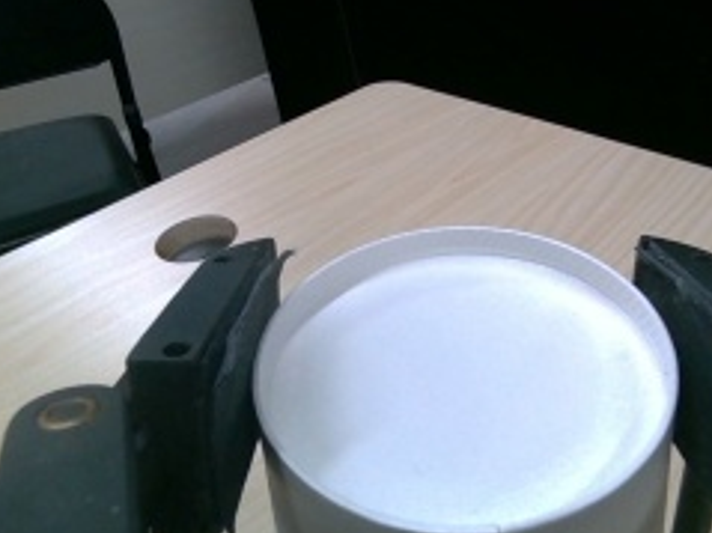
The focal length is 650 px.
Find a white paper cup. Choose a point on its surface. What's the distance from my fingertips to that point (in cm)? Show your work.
Where the fingertips would meet: at (449, 287), depth ≈ 11.4 cm
White paper cup: at (466, 379), depth ≈ 8.4 cm
Ahead = object depth - fingertip depth = 8.4 - 11.4 = -3.0 cm
Right of the fingertips ≈ 0.0 cm
Down from the fingertips ≈ 1.0 cm
Straight-line distance = sqrt(ahead^2 + right^2 + down^2) = sqrt((-3.0)^2 + 0.0^2 + 1.0^2) = 3.2 cm
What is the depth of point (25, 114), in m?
1.357
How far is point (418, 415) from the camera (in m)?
0.080
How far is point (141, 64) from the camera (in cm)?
148.0
